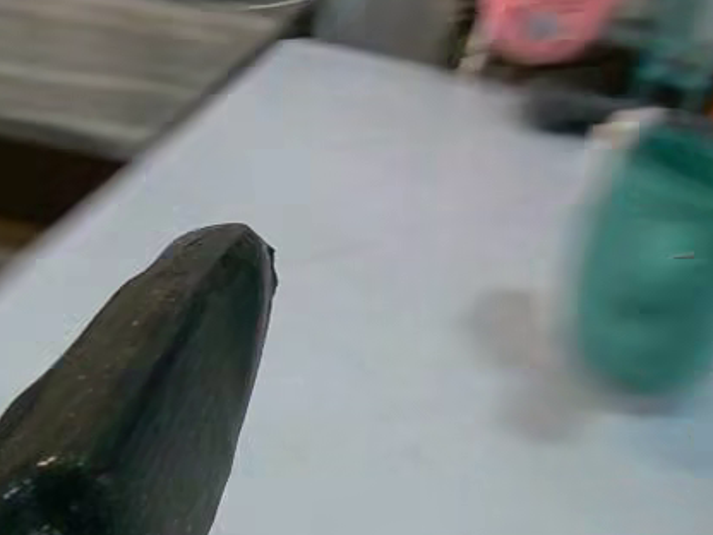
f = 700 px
Is the spot at x=131, y=290 located more distant from the camera compared to the spot at x=137, y=192?
a: No
b: Yes
a
farther from camera: the spot at x=173, y=417 or the spot at x=386, y=462?
a: the spot at x=386, y=462
b: the spot at x=173, y=417
a
Camera distance of the spot at x=36, y=251?
a: 20.6 cm
b: 30.3 cm
c: 9.5 cm
d: 14.0 cm
b
Estimate the camera's range to the spot at x=665, y=184.
a: 22.2 cm
b: 13.1 cm
c: 7.8 cm
a
If I'm looking through this camera, how far away is the spot at x=491, y=468?
a: 35.1 cm
b: 23.4 cm
b
Estimate the real-world distance between the spot at x=173, y=417 and the spot at x=131, y=290. Answer in centimeters.
1.8 cm
How far from the spot at x=665, y=184 is the spot at x=491, y=468?
a: 11.2 cm
b: 23.4 cm
a
